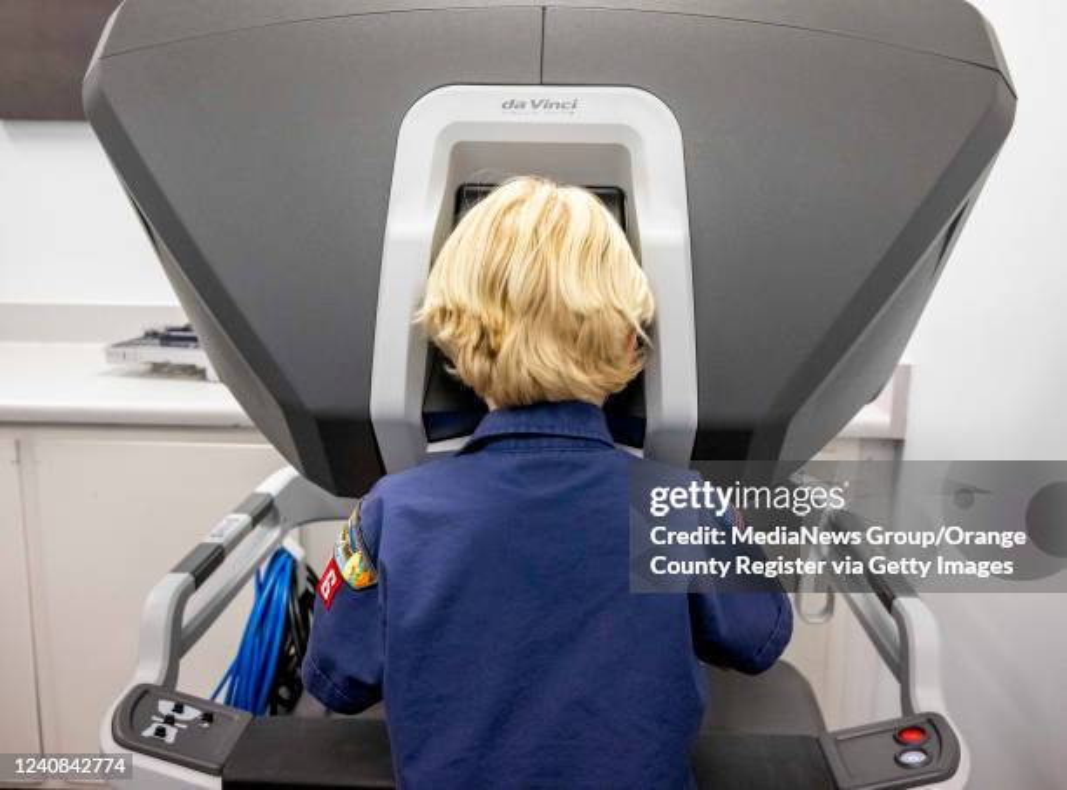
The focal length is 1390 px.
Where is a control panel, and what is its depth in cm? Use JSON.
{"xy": [178, 728], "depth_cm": 140.8}
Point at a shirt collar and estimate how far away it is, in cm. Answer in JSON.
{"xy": [544, 422], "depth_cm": 139.0}
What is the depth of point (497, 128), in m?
1.376
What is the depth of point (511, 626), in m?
1.342
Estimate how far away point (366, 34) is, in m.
1.383
